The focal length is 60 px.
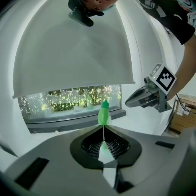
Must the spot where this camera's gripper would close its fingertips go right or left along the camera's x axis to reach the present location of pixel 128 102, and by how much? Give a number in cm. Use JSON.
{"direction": "right", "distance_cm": 9.8}

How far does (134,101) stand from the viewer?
0.18m

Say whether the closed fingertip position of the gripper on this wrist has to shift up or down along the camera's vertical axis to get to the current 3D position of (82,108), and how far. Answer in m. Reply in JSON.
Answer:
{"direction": "down", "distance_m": 0.055}

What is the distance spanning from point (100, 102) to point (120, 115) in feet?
0.81

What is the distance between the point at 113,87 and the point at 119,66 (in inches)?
12.24

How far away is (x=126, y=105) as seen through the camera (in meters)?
0.21

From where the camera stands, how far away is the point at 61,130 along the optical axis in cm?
37.7

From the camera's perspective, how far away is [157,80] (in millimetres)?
110

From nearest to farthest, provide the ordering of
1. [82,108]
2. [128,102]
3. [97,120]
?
[128,102], [97,120], [82,108]

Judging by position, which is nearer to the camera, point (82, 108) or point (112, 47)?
point (112, 47)

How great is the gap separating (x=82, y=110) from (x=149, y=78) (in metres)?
0.57

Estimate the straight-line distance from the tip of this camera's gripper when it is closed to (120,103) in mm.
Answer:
567

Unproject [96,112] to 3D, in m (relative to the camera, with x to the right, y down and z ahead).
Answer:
(-0.018, 0.145, 0.544)

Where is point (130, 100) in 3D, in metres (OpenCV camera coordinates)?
(0.124, 0.011, 0.199)

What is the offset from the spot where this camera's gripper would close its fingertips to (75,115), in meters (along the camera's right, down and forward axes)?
(-0.234, 0.111, 0.429)

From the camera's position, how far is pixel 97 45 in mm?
261

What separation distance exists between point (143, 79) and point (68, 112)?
0.71m

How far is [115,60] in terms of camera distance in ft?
1.00

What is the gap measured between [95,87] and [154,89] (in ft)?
1.60

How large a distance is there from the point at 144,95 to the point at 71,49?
0.39 m

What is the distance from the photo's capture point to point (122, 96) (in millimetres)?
588

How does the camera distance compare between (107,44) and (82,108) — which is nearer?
(107,44)

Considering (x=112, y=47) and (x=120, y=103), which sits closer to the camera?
(x=112, y=47)

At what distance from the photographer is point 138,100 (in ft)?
0.55

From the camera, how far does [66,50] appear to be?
23.0 cm

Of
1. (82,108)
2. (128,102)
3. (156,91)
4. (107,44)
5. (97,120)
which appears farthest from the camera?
(82,108)

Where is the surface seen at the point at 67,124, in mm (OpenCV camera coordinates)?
(-238, 203, 410)
